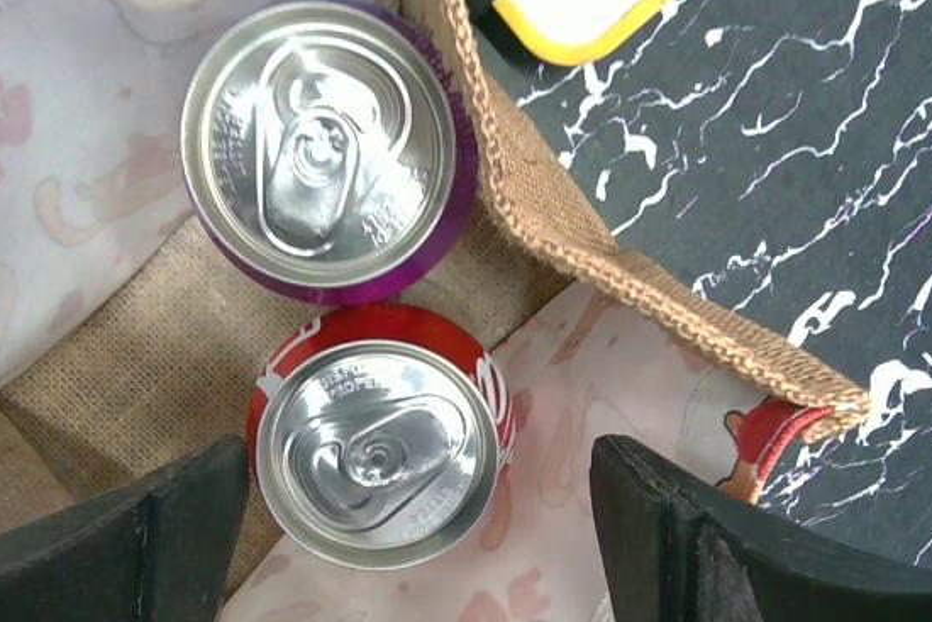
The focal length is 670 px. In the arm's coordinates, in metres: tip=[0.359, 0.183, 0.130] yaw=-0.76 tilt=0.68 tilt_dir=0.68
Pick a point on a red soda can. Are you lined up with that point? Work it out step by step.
Red soda can: pixel (380, 453)
Going straight down, the gripper lands at: (420, 445)
Gap right in the picture ≈ -0.009 m
Gap up in the picture ≈ -0.002 m
Picture right, in the arm's axes = (cos(yaw), sin(yaw)) = (cos(-0.76), sin(-0.76)) = (0.725, -0.689)
Picture up, in the arm's axes = (-sin(yaw), cos(yaw)) = (0.689, 0.725)
Move = gap right × picture right + gap up × picture up = -0.009 × (0.725, -0.689) + (-0.002) × (0.689, 0.725) = (-0.008, 0.005) m
Target = tip + move = (0.359, 0.183) + (-0.008, 0.005) = (0.351, 0.188) m
Distance to move = √((-0.008)² + 0.005²) = 0.009 m
Lined up (within 0.02 m)? 0.009 < 0.02, so yes
